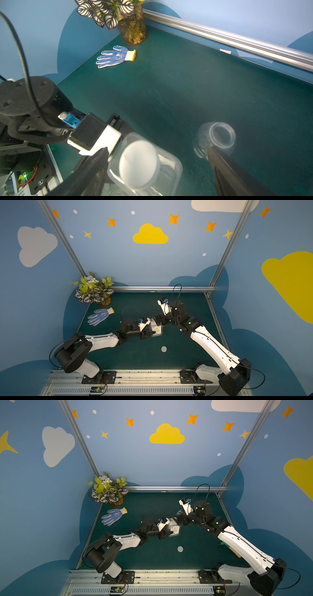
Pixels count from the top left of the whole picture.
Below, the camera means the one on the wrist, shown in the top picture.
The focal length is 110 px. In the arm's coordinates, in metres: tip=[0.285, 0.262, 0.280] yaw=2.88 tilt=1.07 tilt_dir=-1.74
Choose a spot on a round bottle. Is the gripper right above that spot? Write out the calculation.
Round bottle: at (218, 137)
Where the gripper would land: (159, 156)
Gap right in the image ≈ 0.092 m
Gap up in the image ≈ 0.036 m
Image right, in the arm's axes = (cos(yaw), sin(yaw)) = (cos(2.88), sin(2.88)) = (-0.966, 0.259)
Image up, in the arm's axes = (-sin(yaw), cos(yaw)) = (-0.259, -0.966)
Move = gap right * image right + gap up * image up = 0.092 * (-0.966, 0.259) + 0.036 * (-0.259, -0.966) = (-0.098, -0.011) m
Target = tip + move = (0.285, 0.262) + (-0.098, -0.011) = (0.187, 0.251) m
Distance to move = sqrt((-0.098)^2 + (-0.011)^2) = 0.099 m
Lined up (within 0.02 m)? 0.099 >= 0.02, so no
